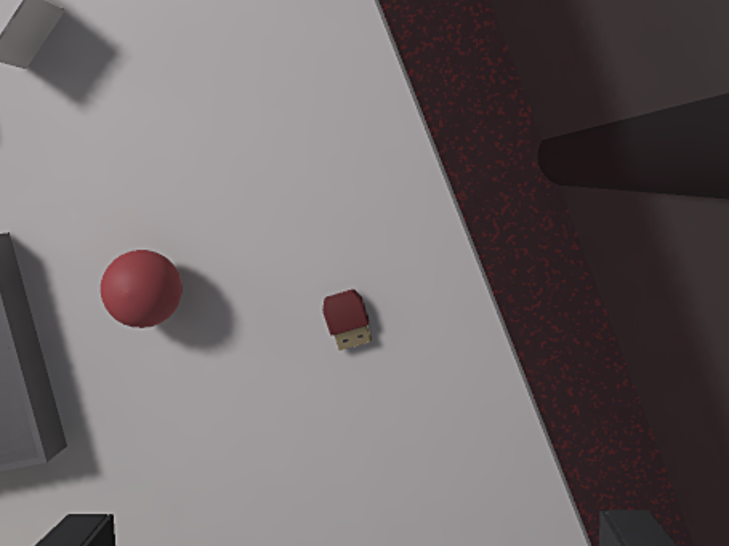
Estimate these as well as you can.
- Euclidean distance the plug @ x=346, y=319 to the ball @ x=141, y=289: 110 mm
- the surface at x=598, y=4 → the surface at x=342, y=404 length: 403 mm
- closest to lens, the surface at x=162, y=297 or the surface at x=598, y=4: the surface at x=162, y=297
